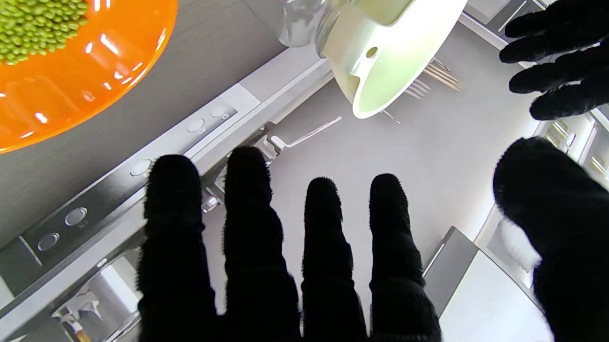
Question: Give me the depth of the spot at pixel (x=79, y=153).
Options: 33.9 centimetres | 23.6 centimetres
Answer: 33.9 centimetres

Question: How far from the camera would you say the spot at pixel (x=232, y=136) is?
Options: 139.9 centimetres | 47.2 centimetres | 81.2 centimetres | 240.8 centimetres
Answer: 47.2 centimetres

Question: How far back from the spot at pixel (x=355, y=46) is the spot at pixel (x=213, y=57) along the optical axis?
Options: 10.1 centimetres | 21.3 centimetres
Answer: 21.3 centimetres

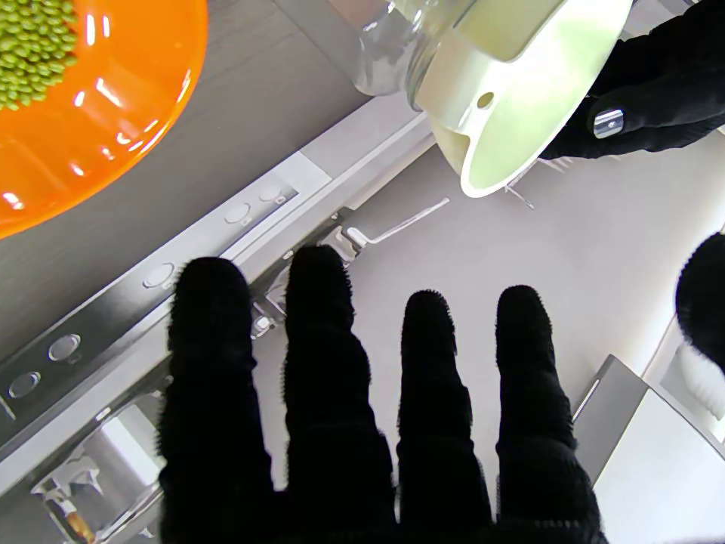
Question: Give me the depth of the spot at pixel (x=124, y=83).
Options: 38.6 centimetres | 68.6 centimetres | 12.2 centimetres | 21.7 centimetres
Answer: 21.7 centimetres

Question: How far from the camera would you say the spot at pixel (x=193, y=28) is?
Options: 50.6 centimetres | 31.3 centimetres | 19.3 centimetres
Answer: 19.3 centimetres

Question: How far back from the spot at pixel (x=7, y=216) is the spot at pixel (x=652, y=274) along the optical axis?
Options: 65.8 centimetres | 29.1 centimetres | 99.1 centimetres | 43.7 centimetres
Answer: 29.1 centimetres

